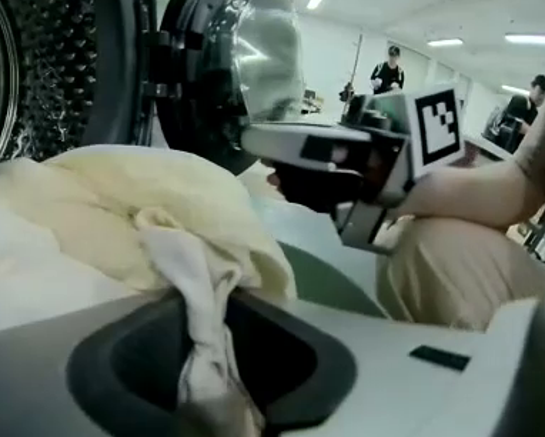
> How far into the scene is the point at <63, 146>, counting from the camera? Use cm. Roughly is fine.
about 28 centimetres
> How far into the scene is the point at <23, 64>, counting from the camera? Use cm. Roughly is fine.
about 19 centimetres
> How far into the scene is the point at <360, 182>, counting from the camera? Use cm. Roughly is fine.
about 18 centimetres
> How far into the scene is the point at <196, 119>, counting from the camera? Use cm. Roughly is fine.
about 28 centimetres
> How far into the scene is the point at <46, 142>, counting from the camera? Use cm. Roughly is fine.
about 27 centimetres
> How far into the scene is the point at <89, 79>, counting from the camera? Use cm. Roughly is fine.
about 25 centimetres
